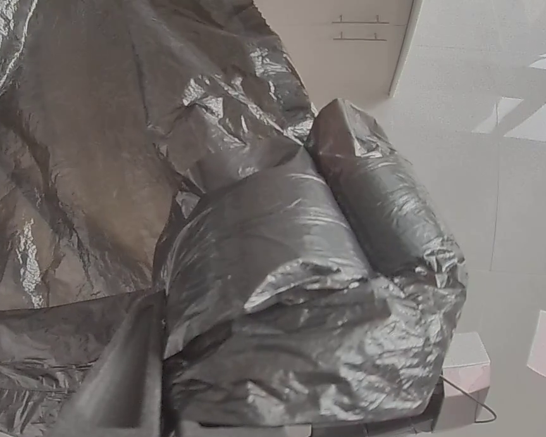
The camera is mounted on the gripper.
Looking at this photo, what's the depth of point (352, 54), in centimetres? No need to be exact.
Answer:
95 cm.
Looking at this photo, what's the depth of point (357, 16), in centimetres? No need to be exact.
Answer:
76 cm.
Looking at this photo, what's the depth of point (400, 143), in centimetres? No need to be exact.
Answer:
116 cm.
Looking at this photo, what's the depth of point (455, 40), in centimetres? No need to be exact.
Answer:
114 cm.
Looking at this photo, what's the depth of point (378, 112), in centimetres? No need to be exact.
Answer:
118 cm.
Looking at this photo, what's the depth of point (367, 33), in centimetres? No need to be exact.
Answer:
83 cm.
